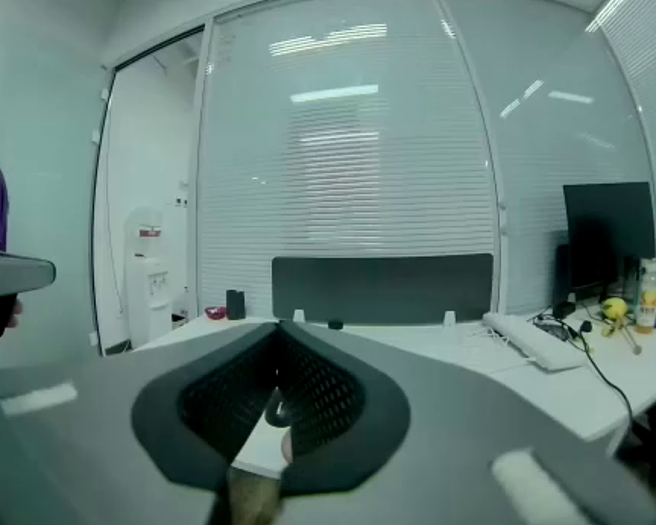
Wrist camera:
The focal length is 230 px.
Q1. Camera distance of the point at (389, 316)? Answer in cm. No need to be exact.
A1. 81 cm.

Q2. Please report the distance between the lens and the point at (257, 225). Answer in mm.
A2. 857 mm.

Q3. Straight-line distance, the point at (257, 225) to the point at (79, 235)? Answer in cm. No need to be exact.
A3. 125 cm.

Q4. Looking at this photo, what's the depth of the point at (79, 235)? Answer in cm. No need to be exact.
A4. 92 cm.

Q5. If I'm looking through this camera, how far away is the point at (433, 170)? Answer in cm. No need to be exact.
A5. 76 cm.

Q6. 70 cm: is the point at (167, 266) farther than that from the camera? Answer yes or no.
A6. Yes.

